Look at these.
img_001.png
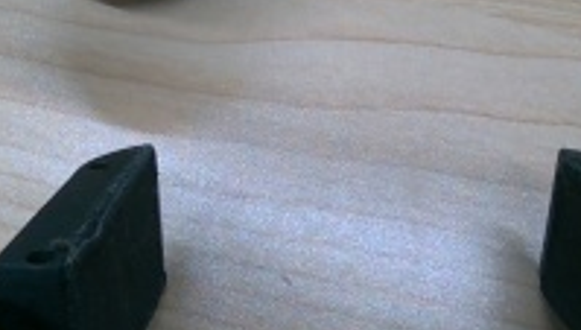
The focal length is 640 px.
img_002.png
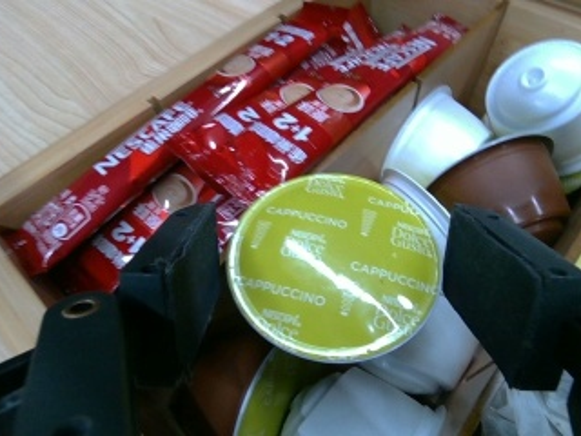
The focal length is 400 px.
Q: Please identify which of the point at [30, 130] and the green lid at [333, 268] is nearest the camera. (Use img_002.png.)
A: green lid at [333, 268]
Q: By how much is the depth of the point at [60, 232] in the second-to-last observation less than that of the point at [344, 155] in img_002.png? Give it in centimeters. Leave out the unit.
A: 6.2
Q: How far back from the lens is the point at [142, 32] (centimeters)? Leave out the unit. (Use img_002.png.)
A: 30.0
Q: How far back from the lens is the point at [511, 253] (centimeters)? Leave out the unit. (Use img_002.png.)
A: 6.9
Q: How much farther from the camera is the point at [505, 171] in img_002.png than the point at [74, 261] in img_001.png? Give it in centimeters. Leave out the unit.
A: 6.6
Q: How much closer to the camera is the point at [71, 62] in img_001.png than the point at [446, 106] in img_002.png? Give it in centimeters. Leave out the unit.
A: 2.8
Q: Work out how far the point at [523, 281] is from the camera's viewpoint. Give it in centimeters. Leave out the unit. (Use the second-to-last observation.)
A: 10.5
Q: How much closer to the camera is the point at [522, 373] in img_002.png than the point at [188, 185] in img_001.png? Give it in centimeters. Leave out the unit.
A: 4.8
